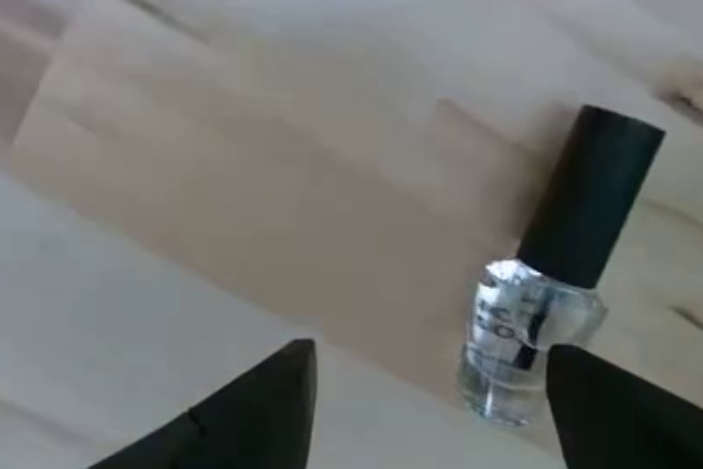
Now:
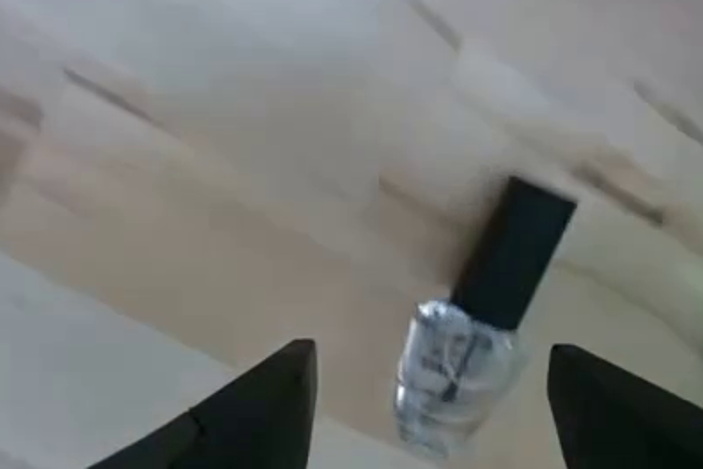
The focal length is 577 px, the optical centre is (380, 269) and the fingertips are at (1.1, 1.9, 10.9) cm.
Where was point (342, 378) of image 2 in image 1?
[402, 334]
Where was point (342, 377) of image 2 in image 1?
[402, 333]
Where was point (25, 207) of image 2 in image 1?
[49, 134]
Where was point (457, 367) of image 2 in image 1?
[530, 329]
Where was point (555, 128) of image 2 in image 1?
[642, 42]
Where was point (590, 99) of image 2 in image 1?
[684, 4]
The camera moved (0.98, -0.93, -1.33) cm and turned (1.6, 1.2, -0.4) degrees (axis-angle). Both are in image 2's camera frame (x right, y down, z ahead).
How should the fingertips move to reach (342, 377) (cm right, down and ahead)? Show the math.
In image 1: (402, 333)
Lens distortion: small
Without the rotation = (402, 333) rotated by (-1.6, -1.2, 0.4) degrees = (389, 349)
Parallax in x = 389 - 342 = 47 px
Pixels from centre = 389 - 380 = 9 px
Depth = (focal length * move right - pixels from centre * move ahead) / parallax = (577 * 0.98 - 9 * (-1.33)) / 47 = (565.46 - (-11.97)) / 47 = 577.43 / 47 = 12.3 cm
Right of the camera = (x - centre x) * depth / focal length = (342 - 380) * 12.3 / 577 = -0.8 cm
Down from the camera = (y - centre y) * depth / focal length = (377 - 269) * 12.3 / 577 = 2.3 cm
Offset = (right, down, depth) - fingertips = (-0.8, 2.3, 12.3) - (1.1, 1.9, 10.9) = (-1.9, 0.4, 1.4) cm
If I closed now, would that point be between the fingertips? maybe
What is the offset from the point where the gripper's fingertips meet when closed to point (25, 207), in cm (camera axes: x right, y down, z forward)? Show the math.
In image 1: (49, 134)
Lens distortion: small
Without the rotation = (49, 134) rotated by (-1.6, -1.2, 0.4) degrees = (36, 147)
Parallax in y = 147 - 207 = -60 px
Pixels from centre = 147 - 269 = -122 px
Depth = (focal length * move down - pixels from centre * move ahead) / parallax = (577 * (-0.93) - (-122) * (-1.33)) / (-60) = (-536.61 - 162.26) / (-60) = -698.87 / (-60) = 11.6 cm
Right of the camera = (x - centre x) * depth / focal length = (25 - 380) * 11.6 / 577 = -7.1 cm
Down from the camera = (y - centre y) * depth / focal length = (207 - 269) * 11.6 / 577 = -1.2 cm
Offset = (right, down, depth) - fingertips = (-7.1, -1.2, 11.6) - (1.1, 1.9, 10.9) = (-8.2, -3.1, 0.7) cm
If I closed now, would that point be between the fingertips? no
